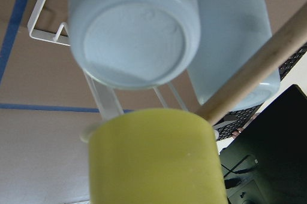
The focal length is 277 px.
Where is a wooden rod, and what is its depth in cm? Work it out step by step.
Position in the image: (266, 56)
Endpoints: (261, 48), (278, 65)
Span in the image = sqrt((278 - 261)^2 + (65 - 48)^2) = 24 px
Real span ≈ 1.2 cm
Distance = focal length * real span / span in the image = 277 * 1.2 / 24 = 13.8 cm
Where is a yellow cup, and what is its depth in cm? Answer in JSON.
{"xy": [155, 176], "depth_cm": 10.3}
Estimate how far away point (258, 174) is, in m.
0.612
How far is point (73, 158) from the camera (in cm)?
51.7
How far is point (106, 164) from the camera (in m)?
0.113
